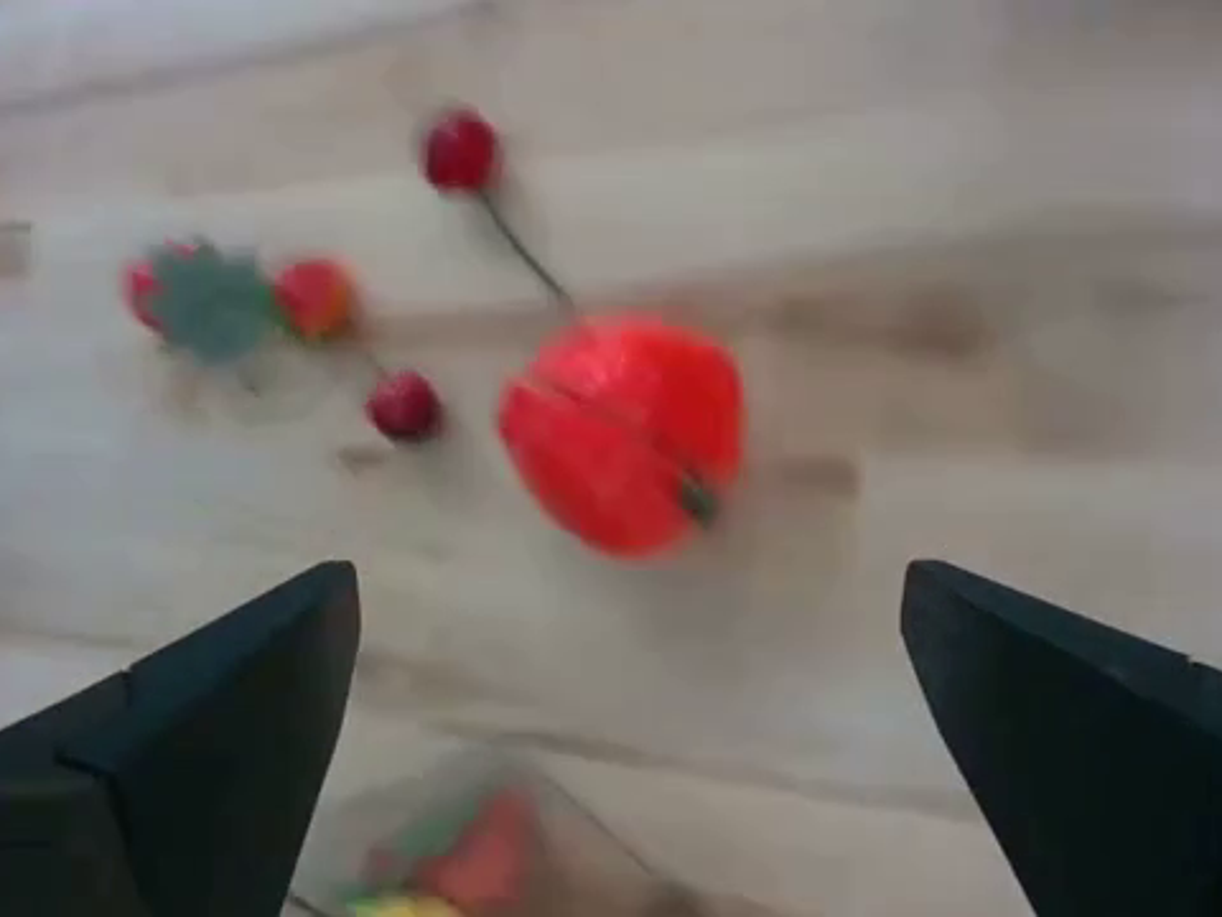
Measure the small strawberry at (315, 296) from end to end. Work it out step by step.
Real size ≈ 2.7 cm
Opposite edges: (308, 257), (323, 340)
Apparent size = √((323 − 308)² + (340 − 257)²) = 84 px
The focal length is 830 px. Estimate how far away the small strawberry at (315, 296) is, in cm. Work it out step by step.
Depth = focal length × real size / apparent size = 830 × 2.7 / 84 = 26.7 cm
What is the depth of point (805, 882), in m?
0.219
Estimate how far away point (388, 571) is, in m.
0.268
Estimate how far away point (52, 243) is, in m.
0.328
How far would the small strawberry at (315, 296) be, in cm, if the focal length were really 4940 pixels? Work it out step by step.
Depth = focal length × real size / apparent size = 4940 × 2.7 / 84 = 158.8 cm
